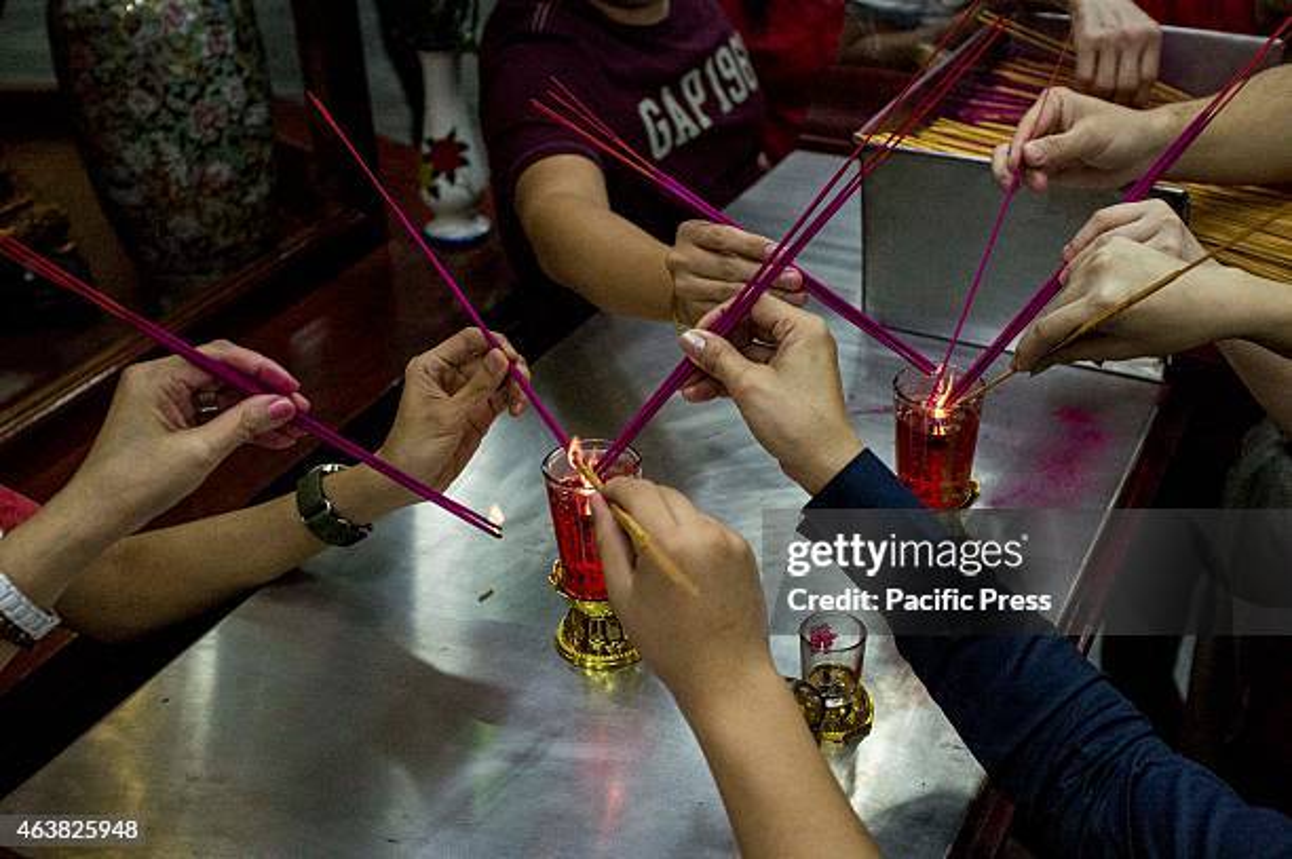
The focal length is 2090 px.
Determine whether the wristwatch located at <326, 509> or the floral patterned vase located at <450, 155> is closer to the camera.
The wristwatch
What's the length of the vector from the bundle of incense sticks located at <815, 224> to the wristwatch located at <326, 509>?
0.35m
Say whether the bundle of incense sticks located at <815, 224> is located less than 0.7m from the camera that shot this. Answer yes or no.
No
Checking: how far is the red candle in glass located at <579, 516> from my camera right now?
1.21m
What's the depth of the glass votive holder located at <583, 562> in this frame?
1.22m
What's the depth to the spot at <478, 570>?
1.31m
